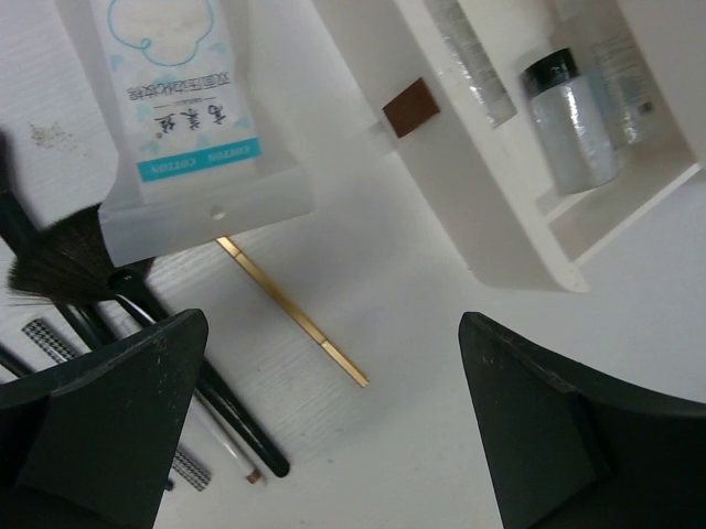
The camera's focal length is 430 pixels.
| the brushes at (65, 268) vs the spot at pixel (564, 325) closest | the brushes at (65, 268) |
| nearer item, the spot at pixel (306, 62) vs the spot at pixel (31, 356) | the spot at pixel (31, 356) |
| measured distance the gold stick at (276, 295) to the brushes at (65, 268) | 11 centimeters |
